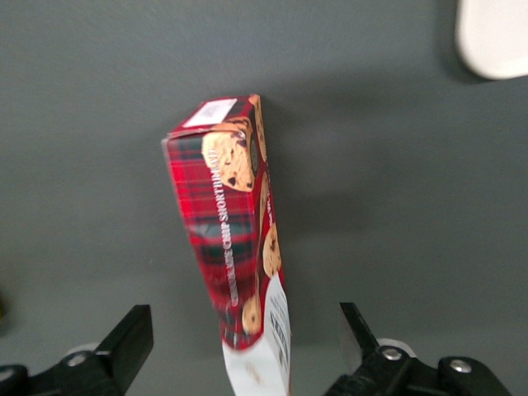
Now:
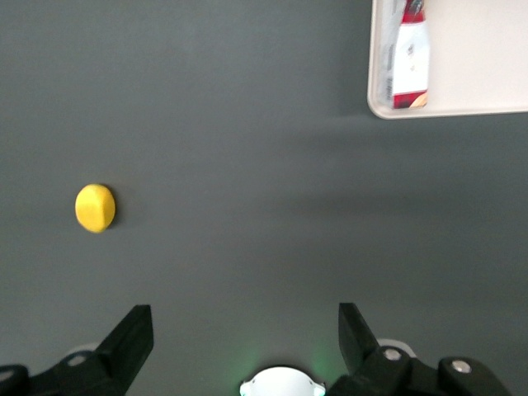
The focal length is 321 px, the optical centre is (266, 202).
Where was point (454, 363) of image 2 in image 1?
on the gripper
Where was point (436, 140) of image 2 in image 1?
out of view
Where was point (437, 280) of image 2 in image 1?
out of view
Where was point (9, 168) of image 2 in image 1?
out of view
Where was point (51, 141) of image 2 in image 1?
out of view
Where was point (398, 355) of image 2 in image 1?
on the gripper
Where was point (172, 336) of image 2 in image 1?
out of view
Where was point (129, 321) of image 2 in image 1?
on the gripper
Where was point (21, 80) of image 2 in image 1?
out of view
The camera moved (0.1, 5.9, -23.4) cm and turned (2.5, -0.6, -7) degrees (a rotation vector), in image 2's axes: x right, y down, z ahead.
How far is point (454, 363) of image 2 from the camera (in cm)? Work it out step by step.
In image 1: it moves with the camera, so can't triangulate
Estimated depth ≈ 9.7 cm
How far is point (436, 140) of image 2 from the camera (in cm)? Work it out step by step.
In image 1: out of view, so can't triangulate
Estimated depth ≈ 50.1 cm
